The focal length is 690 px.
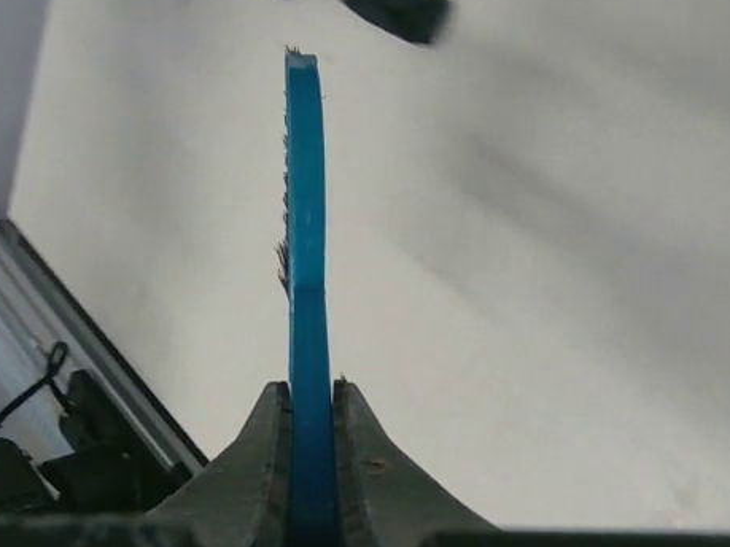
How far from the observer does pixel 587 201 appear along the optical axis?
29.2 centimetres

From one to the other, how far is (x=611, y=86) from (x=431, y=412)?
171 millimetres

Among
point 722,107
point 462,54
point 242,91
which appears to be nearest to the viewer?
point 722,107

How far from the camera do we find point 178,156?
454 mm

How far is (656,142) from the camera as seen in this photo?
0.27 m

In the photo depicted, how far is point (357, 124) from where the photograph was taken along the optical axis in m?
0.36

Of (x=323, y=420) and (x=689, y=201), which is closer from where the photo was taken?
(x=323, y=420)

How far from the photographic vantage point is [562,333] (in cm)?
30.3

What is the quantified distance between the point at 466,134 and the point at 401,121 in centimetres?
3.7

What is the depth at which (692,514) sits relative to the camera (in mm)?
275

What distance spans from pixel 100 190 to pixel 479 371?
0.34m

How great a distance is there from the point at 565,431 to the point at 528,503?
41 mm

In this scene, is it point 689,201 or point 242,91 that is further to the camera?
point 242,91

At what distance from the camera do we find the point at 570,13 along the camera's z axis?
29.0cm

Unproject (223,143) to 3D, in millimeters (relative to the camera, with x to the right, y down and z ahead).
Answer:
(-88, -80, 425)

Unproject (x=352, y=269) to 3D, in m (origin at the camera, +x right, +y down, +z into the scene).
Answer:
(-0.007, -0.002, 0.371)

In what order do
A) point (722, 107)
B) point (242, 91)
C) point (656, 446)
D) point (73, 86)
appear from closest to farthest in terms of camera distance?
1. point (722, 107)
2. point (656, 446)
3. point (242, 91)
4. point (73, 86)

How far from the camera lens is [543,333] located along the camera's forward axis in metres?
0.31

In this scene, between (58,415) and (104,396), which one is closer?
(104,396)

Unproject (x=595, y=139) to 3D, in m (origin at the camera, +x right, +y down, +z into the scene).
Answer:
(0.093, -0.054, 0.288)

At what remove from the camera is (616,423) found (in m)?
0.29

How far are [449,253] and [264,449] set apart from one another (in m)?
0.24

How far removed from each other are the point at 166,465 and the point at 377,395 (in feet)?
0.69
